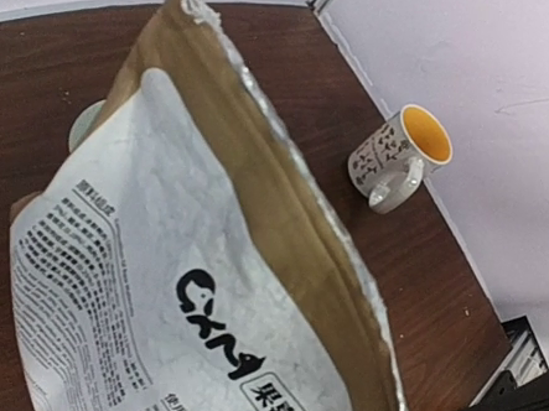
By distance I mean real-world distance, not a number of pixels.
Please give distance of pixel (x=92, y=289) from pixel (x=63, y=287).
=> About 1.5 cm
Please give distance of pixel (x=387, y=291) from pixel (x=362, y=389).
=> About 41.3 cm
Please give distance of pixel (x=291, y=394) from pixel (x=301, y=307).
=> About 3.3 cm
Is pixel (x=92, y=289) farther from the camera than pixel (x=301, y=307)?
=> Yes
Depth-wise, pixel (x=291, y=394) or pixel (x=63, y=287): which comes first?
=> Pixel (x=291, y=394)
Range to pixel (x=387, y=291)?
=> About 50.5 cm
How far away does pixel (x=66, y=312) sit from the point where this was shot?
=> About 17.5 cm
